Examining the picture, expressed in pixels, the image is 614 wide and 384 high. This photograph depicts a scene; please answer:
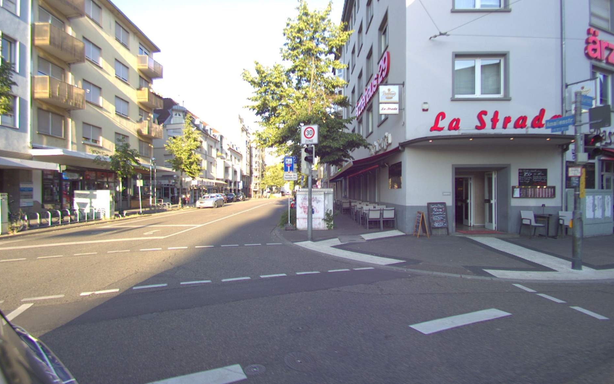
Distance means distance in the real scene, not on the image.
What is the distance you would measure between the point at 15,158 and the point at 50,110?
13.4 feet

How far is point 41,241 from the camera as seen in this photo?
10996 millimetres

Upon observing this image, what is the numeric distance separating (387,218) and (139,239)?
8.99 meters

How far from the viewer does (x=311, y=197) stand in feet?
43.3

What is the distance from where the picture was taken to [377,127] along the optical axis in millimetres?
16780

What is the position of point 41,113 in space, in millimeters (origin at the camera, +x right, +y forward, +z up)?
(-16286, 19704, 4671)

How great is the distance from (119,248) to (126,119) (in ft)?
78.9

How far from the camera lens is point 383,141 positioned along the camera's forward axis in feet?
48.9

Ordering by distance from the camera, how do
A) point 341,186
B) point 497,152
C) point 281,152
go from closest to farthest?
1. point 497,152
2. point 281,152
3. point 341,186

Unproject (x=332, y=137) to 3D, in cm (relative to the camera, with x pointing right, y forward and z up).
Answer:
(122, 1549, 251)

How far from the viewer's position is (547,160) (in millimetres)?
11663

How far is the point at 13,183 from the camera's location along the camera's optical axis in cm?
1804

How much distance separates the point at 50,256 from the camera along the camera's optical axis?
807cm

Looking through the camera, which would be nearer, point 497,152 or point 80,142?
point 497,152

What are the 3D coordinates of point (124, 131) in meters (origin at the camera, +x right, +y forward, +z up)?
(-16.21, 28.68, 5.20)

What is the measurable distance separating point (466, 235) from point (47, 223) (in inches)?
754

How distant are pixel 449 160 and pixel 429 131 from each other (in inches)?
47.9

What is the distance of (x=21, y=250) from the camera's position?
30.0 ft

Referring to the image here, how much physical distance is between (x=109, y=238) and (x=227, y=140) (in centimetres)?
5943

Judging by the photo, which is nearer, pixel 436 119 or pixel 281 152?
pixel 436 119

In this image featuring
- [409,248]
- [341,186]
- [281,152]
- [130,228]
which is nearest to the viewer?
[409,248]

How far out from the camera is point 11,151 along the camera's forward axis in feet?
57.6
